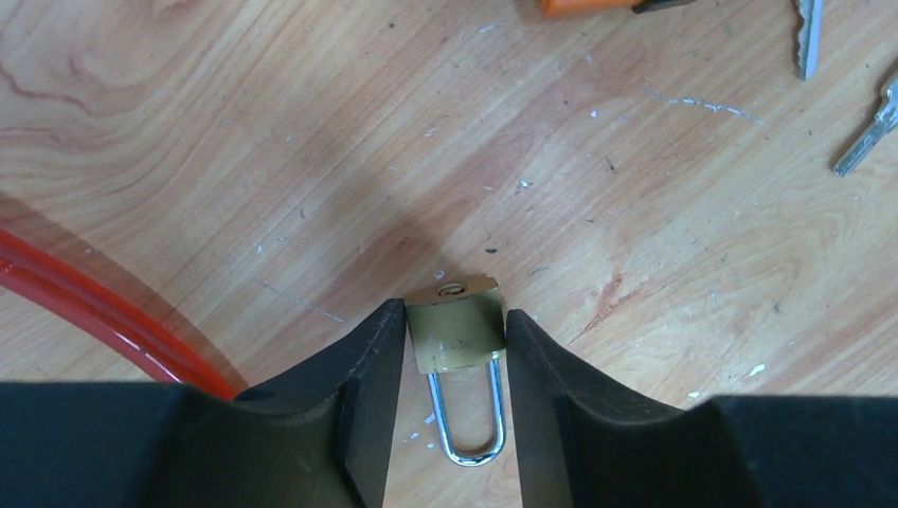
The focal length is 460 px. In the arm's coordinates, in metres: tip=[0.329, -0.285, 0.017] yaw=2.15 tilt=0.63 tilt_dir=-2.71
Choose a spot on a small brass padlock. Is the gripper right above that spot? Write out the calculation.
Small brass padlock: pixel (453, 311)
Spot straight below the gripper: (455, 315)
Gap right in the picture ≈ -0.001 m
Gap up in the picture ≈ 0.006 m
Picture right, in the arm's axes = (cos(yaw), sin(yaw)) = (cos(2.15), sin(2.15)) = (-0.547, 0.837)
Picture up, in the arm's axes = (-sin(yaw), cos(yaw)) = (-0.837, -0.547)
Move = gap right * picture right + gap up * picture up = -0.001 * (-0.547, 0.837) + 0.006 * (-0.837, -0.547) = (-0.004, -0.004) m
New position = tip + move = (0.329, -0.285) + (-0.004, -0.004) = (0.325, -0.289) m
Distance to move = sqrt((-0.004)^2 + (-0.004)^2) = 0.006 m
Lined up (within 0.02 m)? 0.006 < 0.02, so yes
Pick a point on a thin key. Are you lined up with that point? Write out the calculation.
Thin key: pixel (862, 143)
Spot straight below the gripper: (455, 315)
Gap right in the picture ≈ 0.134 m
Gap up in the picture ≈ 0.057 m
Picture right, in the arm's axes = (cos(yaw), sin(yaw)) = (cos(2.15), sin(2.15)) = (-0.547, 0.837)
Picture up, in the arm's axes = (-sin(yaw), cos(yaw)) = (-0.837, -0.547)
Move = gap right * picture right + gap up * picture up = 0.134 * (-0.547, 0.837) + 0.057 * (-0.837, -0.547) = (-0.121, 0.081) m
New position = tip + move = (0.329, -0.285) + (-0.121, 0.081) = (0.208, -0.204) m
Distance to move = sqrt((-0.121)^2 + 0.081^2) = 0.146 m
Lined up (within 0.02 m)? 0.146 >= 0.02, so no
